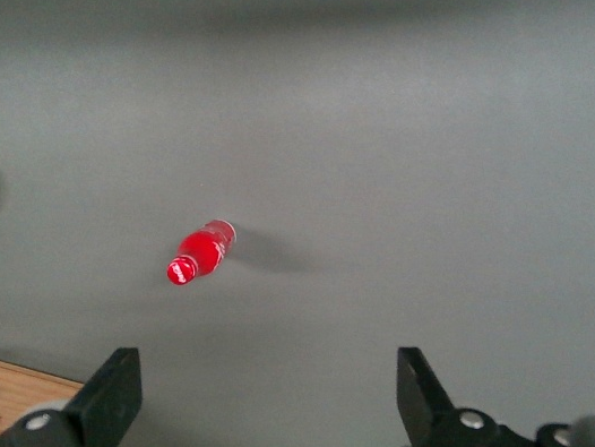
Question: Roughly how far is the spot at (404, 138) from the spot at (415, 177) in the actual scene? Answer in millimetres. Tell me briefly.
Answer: Roughly 56 mm.

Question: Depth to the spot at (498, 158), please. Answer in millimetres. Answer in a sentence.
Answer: The spot at (498, 158) sits about 611 mm away.

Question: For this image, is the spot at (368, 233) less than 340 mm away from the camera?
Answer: No

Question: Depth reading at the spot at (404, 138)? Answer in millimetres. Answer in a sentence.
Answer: The spot at (404, 138) sits about 610 mm away.

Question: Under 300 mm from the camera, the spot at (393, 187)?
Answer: No

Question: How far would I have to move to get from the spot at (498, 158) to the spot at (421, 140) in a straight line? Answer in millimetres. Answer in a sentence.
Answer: It comes to 107 mm.

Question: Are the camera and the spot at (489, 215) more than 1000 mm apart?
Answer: No

